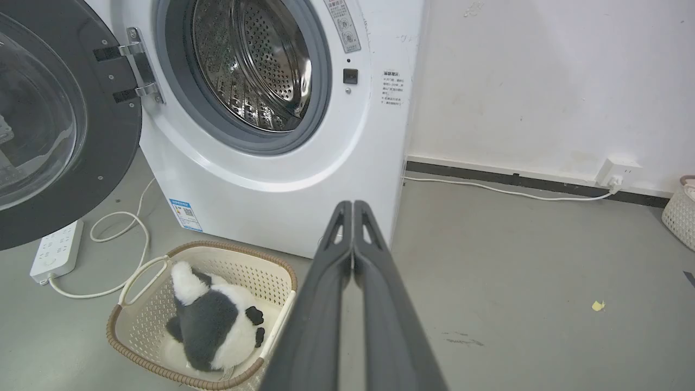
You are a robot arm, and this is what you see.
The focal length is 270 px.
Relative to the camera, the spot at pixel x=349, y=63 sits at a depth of 409 millimeters.
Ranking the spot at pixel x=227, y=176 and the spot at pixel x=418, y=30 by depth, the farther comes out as the spot at pixel x=227, y=176.
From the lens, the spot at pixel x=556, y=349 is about 560 millimeters away.
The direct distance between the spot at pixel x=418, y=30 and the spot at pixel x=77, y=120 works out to 570 millimeters.
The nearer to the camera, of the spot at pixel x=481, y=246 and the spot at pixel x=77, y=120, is the spot at pixel x=77, y=120.
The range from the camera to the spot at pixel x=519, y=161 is 917 millimeters.
